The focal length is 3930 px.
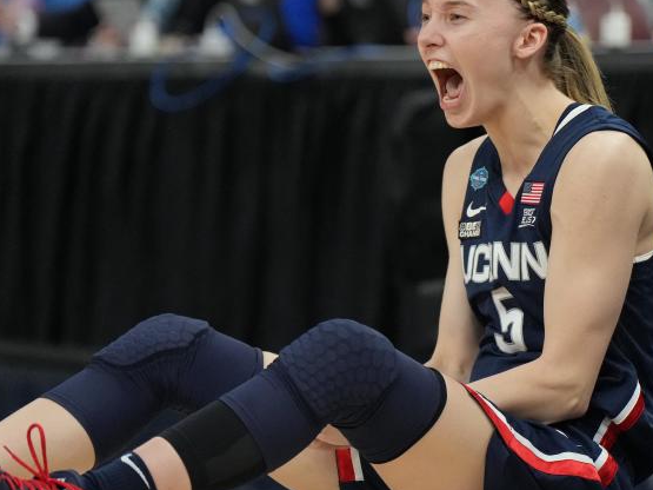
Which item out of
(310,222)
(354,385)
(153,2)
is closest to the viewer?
(354,385)

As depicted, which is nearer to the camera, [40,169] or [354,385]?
[354,385]

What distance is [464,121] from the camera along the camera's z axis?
18.9 ft

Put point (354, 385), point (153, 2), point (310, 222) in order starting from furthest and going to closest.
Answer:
1. point (153, 2)
2. point (310, 222)
3. point (354, 385)

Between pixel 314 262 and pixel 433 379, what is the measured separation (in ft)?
20.4

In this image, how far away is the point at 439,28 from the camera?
5.70 metres

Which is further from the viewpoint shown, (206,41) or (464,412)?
(206,41)

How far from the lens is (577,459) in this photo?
17.9 ft

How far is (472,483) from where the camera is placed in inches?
212

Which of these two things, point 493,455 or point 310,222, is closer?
point 493,455

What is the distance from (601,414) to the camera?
5.68 meters

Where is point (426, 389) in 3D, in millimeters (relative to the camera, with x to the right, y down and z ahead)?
(132, 191, 5201)

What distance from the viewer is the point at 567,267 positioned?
547 centimetres

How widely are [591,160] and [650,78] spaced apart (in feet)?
14.6

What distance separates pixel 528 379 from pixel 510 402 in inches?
1.9

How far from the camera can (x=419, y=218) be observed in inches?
395

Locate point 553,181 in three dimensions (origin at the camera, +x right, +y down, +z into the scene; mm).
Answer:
(327, -91, 5655)

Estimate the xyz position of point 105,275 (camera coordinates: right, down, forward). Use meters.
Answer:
(-0.70, 0.10, 12.55)

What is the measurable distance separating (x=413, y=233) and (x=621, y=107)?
24.4 inches

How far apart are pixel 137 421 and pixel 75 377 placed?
119mm

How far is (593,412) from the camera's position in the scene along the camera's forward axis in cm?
567

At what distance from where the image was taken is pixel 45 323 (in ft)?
42.6

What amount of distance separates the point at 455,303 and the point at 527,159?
29 cm
